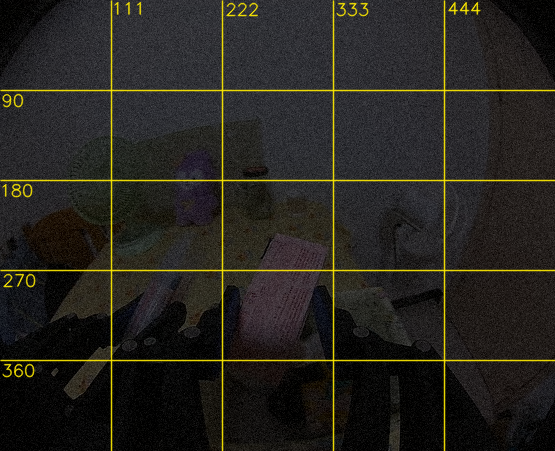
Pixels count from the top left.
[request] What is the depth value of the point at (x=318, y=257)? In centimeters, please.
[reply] 13 centimeters
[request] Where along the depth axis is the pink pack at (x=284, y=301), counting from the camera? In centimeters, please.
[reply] 12 centimeters
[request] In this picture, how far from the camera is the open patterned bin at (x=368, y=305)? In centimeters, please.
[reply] 22 centimeters
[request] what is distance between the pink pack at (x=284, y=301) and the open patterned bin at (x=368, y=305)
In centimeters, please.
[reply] 15 centimeters
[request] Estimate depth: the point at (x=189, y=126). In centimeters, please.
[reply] 55 centimeters
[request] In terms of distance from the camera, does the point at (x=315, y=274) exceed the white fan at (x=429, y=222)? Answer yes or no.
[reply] No
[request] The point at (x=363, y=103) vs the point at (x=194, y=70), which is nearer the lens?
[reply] The point at (x=194, y=70)
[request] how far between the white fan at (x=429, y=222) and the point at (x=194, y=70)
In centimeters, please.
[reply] 85 centimeters
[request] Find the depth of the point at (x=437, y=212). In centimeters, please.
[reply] 53 centimeters
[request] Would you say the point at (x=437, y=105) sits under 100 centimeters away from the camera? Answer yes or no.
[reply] Yes
